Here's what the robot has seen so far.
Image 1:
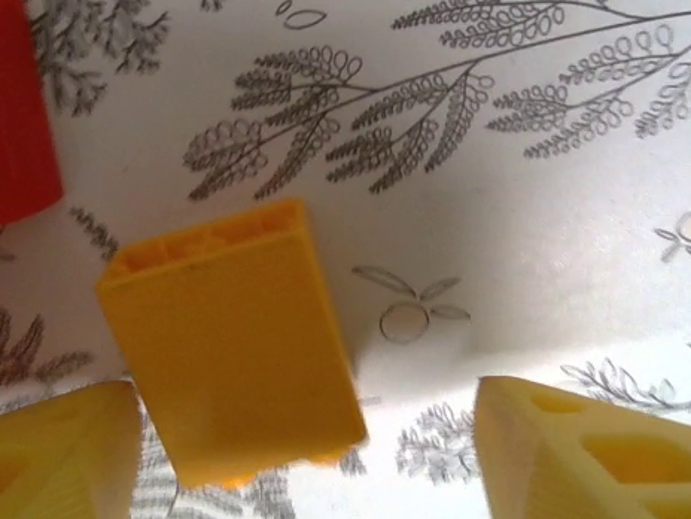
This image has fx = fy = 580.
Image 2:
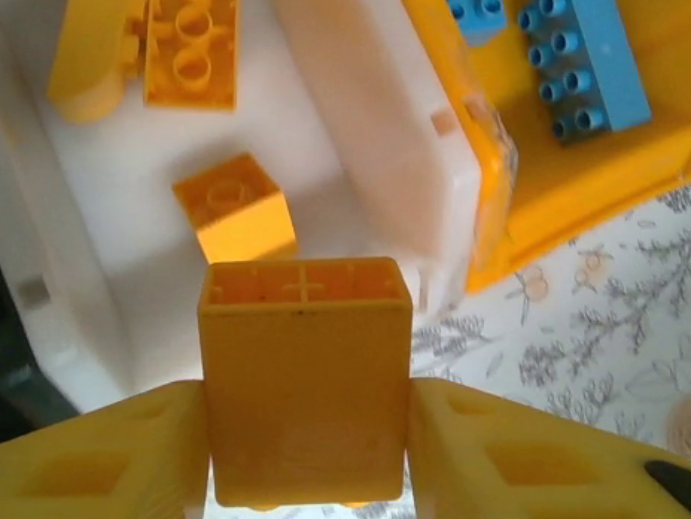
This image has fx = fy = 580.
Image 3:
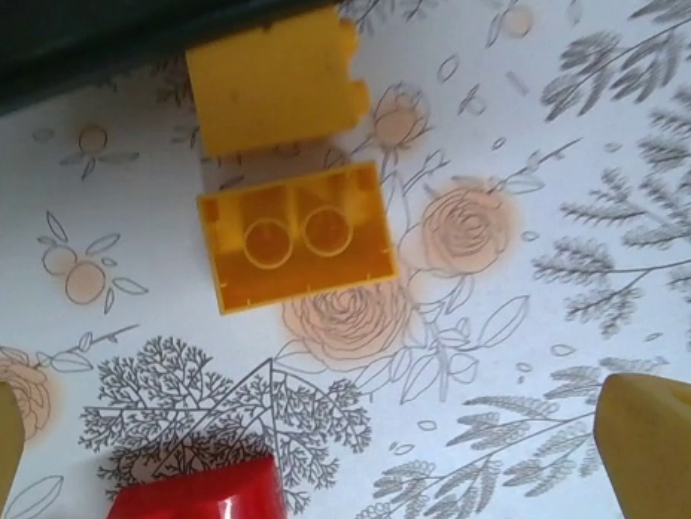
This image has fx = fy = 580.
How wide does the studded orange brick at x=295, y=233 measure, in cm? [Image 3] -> It measures about 3.1 cm.
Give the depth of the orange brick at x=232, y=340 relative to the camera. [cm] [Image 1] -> 8.5 cm, roughly.
